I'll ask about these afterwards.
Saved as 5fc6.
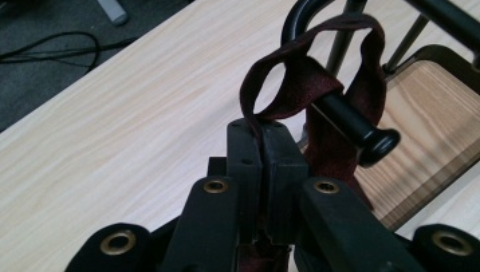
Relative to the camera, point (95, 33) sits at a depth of 1255 millimeters.
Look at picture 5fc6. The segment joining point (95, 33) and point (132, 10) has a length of 189 millimeters.
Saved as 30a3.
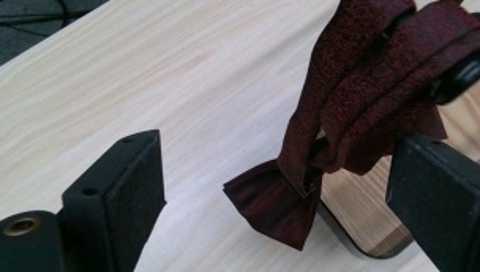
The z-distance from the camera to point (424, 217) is 88 millimeters.
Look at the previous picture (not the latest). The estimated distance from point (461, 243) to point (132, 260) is 67 millimeters.
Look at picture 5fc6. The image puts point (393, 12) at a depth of 326 millimeters.
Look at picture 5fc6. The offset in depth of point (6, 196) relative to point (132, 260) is 244 millimeters.
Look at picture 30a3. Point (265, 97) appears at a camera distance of 289 millimeters.
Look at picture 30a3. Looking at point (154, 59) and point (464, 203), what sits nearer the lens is point (464, 203).
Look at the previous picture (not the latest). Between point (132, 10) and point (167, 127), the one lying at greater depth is point (132, 10).
